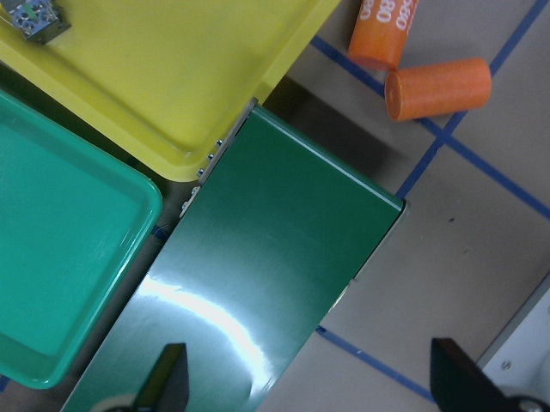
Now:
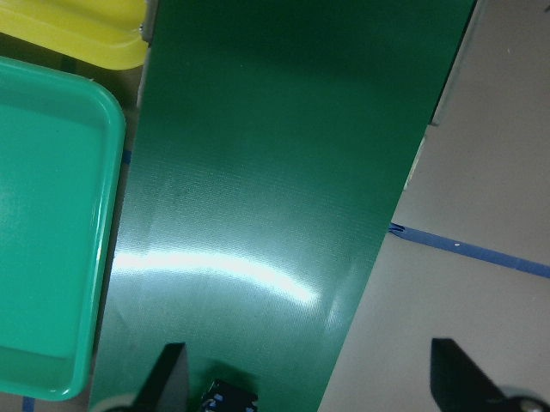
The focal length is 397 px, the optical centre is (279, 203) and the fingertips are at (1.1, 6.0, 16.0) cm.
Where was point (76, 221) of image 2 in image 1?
[99, 259]
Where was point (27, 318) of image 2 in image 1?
[32, 318]
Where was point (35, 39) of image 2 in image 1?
[121, 147]
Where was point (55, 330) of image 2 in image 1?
[49, 332]
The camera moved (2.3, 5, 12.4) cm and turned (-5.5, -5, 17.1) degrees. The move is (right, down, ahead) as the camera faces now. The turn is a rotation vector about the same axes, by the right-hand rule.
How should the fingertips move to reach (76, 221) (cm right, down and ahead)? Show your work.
In image 1: (99, 259)
Lens distortion: small
Without the rotation = (99, 259) rotated by (5.5, 5, -17.1) degrees = (159, 263)
Disparity in x = 159 - 76 = 83 px
Pixels from centre = 159 - 279 = -120 px
Depth = (focal length · move right - pixels from centre · move ahead) / disparity = (397 · 2.3 - (-120) · 12.4) / 83 = (913.1 - (-1488)) / 83 = 2401.1 / 83 = 28.9 cm
Right of the camera = (x - centre x) · depth / focal length = (76 - 279) · 28.9 / 397 = -14.8 cm
Down from the camera = (y - centre y) · depth / focal length = (221 - 203) · 28.9 / 397 = 1.3 cm
Offset = (right, down, depth) - fingertips = (-14.8, 1.3, 28.9) - (1.1, 6.0, 16.0) = (-15.9, -4.7, 12.9) cm
Between the fingers? no
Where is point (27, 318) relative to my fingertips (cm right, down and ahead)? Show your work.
In image 1: (32, 318)
Lens distortion: small
Without the rotation = (32, 318) rotated by (5.5, 5, -17.1) degrees = (119, 331)
Disparity in x = 119 - 27 = 92 px
Pixels from centre = 119 - 279 = -160 px
Depth = (focal length · move right - pixels from centre · move ahead) / disparity = (397 · 2.3 - (-160) · 12.4) / 92 = (913.1 - (-1984)) / 92 = 2897.1 / 92 = 31.5 cm
Right of the camera = (x - centre x) · depth / focal length = (27 - 279) · 31.5 / 397 = -20.0 cm
Down from the camera = (y - centre y) · depth / focal length = (318 - 203) · 31.5 / 397 = 9.1 cm
Offset = (right, down, depth) - fingertips = (-20.0, 9.1, 31.5) - (1.1, 6.0, 16.0) = (-21.1, 3.1, 15.5) cm
Between the fingers? no
